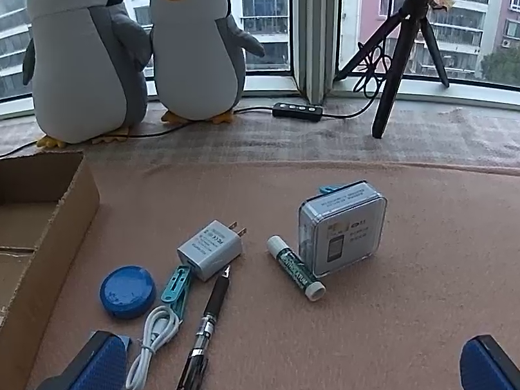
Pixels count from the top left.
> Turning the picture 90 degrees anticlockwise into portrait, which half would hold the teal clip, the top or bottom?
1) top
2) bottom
2
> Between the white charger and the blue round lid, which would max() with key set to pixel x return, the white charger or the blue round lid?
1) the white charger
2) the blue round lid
1
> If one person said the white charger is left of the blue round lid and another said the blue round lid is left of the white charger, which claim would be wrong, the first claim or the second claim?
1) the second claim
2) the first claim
2
